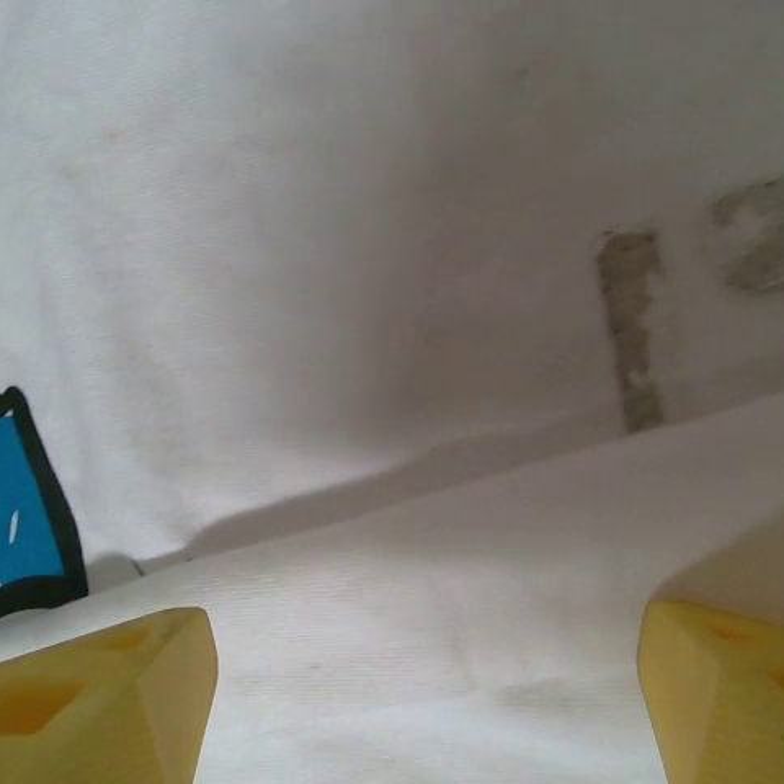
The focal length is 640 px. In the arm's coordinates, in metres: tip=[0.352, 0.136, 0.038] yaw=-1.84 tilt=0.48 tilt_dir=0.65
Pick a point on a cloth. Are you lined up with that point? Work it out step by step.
Cloth: pixel (445, 636)
Where the gripper would land: (468, 580)
Offset right in the image ≈ -0.004 m
Offset up in the image ≈ -0.011 m
Image right, in the arm's axes = (cos(yaw), sin(yaw)) = (cos(-1.84), sin(-1.84)) = (-0.266, -0.964)
Image up, in the arm's axes = (-sin(yaw), cos(yaw)) = (0.964, -0.266)
Move = offset right * image right + offset up * image up = -0.004 * (-0.266, -0.964) + (-0.011) * (0.964, -0.266) = (-0.010, 0.007) m
Target = tip + move = (0.352, 0.136) + (-0.010, 0.007) = (0.342, 0.143) m
Length of the move = sqrt((-0.010)^2 + 0.007^2) = 0.012 m
Lined up (within 0.02 m)? 0.012 < 0.02, so yes
